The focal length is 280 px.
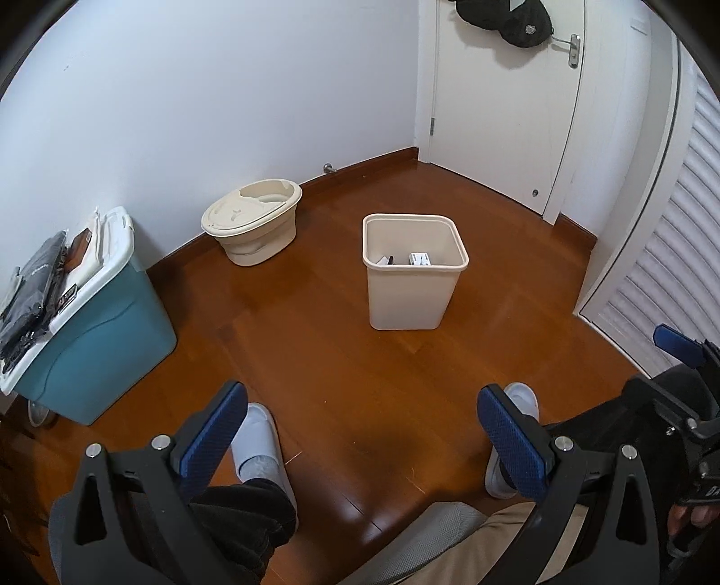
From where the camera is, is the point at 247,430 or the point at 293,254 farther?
the point at 293,254

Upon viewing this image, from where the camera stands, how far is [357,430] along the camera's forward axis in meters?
0.588

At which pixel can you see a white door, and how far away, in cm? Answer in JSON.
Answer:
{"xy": [504, 113], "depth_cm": 96.0}

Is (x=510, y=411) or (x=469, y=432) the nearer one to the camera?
(x=510, y=411)

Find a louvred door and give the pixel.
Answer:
[666,270]

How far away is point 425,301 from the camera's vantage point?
65.8cm

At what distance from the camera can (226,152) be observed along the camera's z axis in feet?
2.784

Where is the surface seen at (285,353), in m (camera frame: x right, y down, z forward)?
(-0.190, 0.140, 0.719)

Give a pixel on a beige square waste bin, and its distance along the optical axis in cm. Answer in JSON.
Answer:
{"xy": [414, 275], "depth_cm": 59.1}

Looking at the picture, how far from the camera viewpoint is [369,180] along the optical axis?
1324 millimetres

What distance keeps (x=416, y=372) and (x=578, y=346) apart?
570 mm

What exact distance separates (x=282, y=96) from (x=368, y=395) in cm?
107.6

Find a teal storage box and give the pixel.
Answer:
(95, 333)

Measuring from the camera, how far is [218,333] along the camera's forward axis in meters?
0.757

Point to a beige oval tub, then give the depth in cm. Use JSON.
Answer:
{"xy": [254, 221], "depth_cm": 79.9}

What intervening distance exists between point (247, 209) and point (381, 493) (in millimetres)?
913

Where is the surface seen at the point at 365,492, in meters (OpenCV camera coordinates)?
(0.019, 0.409, 0.496)

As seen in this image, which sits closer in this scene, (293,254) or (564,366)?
(564,366)

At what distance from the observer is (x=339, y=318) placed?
2.583 feet

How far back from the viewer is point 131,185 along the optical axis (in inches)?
25.62

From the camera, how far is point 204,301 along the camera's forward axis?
838mm

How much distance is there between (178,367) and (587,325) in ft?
4.415
